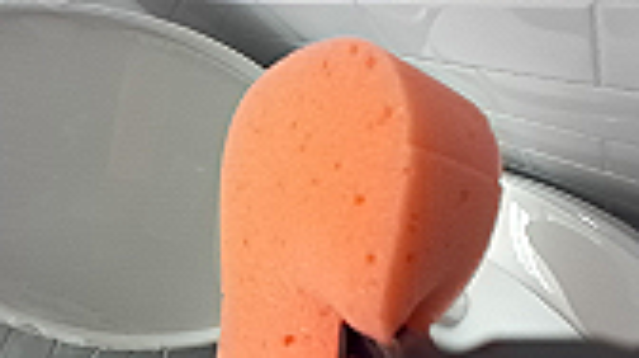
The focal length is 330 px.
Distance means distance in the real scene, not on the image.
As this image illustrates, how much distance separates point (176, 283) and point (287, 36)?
1.324 ft

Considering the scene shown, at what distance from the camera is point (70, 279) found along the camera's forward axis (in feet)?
1.206

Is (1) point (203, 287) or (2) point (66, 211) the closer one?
(2) point (66, 211)

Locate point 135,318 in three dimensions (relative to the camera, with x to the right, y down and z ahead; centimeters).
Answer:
(-21.6, 16.7, 40.7)

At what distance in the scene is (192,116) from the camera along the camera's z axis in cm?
39.2

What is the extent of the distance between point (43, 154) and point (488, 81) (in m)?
0.465

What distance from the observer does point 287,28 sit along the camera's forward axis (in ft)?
1.664

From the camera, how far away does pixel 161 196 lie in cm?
40.3

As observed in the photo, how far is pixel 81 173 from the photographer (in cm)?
35.8

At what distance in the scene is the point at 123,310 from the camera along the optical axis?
0.399 metres

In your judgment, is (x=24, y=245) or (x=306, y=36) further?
(x=306, y=36)

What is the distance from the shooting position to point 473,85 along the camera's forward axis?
14.47 inches

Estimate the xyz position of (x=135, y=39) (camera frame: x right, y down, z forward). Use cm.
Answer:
(-17.8, -14.4, 33.6)

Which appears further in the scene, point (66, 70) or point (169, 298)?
point (169, 298)

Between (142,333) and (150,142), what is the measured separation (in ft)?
0.774

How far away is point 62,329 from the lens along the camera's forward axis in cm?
35.9

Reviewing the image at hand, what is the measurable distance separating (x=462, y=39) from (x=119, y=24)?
0.333 meters

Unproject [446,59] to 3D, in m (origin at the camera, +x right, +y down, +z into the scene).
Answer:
(0.147, -0.132, 0.356)

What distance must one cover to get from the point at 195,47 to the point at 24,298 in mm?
322

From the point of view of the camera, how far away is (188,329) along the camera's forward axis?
17.41 inches

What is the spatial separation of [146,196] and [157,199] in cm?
1.3
